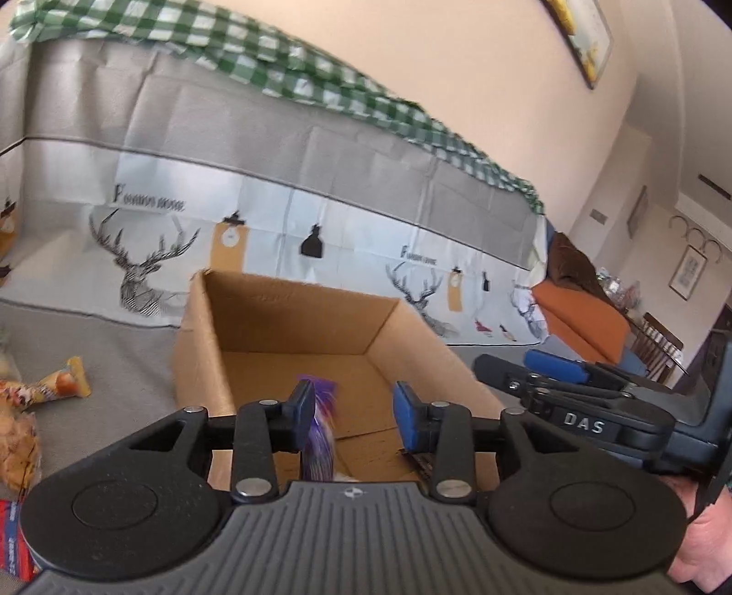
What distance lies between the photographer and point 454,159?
81.0cm

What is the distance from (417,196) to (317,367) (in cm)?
52.2

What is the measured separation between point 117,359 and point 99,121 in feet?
1.156

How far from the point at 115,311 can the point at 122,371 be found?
0.103 m

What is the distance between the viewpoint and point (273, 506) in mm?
54

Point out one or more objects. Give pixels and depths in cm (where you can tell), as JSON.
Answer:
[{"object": "cardboard box", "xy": [293, 330], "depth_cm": 40.8}, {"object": "sofa seat", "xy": [115, 348], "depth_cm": 31.3}, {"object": "orange-tipped stick", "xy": [61, 382]}]

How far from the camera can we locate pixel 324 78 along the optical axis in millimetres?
529

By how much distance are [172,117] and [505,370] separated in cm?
55.3

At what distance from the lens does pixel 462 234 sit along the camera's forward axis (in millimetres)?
916

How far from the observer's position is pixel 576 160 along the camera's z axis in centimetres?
141.7

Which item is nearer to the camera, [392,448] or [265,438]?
[265,438]

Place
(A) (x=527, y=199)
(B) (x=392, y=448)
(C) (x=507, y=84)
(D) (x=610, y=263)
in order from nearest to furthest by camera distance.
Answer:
(B) (x=392, y=448) < (C) (x=507, y=84) < (A) (x=527, y=199) < (D) (x=610, y=263)

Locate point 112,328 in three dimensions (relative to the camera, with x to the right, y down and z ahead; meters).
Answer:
(-0.292, 0.026, 0.332)

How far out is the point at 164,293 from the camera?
1.433ft

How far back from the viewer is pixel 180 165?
457mm

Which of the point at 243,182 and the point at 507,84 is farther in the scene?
the point at 507,84

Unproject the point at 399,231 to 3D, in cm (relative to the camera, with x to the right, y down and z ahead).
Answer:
(10.2, -17.5, 77.2)

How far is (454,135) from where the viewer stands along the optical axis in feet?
2.575
